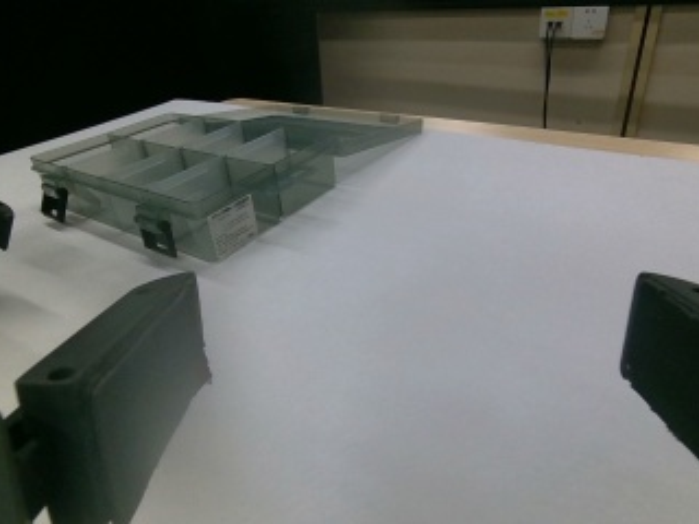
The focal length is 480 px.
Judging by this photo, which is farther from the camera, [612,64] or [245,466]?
[612,64]

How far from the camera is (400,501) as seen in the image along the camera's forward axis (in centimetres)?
15.0

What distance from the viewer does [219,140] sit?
382 mm

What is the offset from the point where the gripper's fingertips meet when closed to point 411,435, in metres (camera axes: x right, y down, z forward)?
(0.009, 0.056, 0.059)

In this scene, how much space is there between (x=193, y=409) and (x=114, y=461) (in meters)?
0.136

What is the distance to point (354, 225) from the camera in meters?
0.310

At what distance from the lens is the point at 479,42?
4.675 feet

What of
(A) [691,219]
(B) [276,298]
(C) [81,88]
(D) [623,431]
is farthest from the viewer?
(C) [81,88]

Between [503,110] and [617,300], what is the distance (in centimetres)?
140.6

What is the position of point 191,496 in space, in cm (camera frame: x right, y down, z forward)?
(-5.3, 7.9, 16.0)

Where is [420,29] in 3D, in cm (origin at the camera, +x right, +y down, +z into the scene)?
(22.8, -74.5, 150.6)

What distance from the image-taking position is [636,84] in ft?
4.117

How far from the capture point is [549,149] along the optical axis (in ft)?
1.269

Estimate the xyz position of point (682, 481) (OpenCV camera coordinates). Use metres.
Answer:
(0.105, 0.069, 0.145)

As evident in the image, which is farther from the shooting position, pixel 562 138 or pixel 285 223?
pixel 562 138

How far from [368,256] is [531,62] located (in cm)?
134.6

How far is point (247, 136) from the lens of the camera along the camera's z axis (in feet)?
1.289

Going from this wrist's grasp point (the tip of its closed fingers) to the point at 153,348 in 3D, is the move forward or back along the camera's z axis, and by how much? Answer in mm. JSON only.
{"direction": "back", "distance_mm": 37}

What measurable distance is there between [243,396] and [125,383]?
135 millimetres

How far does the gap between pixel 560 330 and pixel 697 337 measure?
141mm

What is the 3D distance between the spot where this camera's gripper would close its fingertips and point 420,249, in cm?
16.7

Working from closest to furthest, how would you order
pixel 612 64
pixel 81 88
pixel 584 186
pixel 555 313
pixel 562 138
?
pixel 555 313 < pixel 584 186 < pixel 562 138 < pixel 81 88 < pixel 612 64

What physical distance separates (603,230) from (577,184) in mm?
66

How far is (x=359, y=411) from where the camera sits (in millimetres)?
182

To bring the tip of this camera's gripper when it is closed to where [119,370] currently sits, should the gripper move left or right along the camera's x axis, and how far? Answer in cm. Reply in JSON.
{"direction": "left", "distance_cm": 4.5}

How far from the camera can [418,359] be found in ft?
0.665

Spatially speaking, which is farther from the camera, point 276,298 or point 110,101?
point 110,101
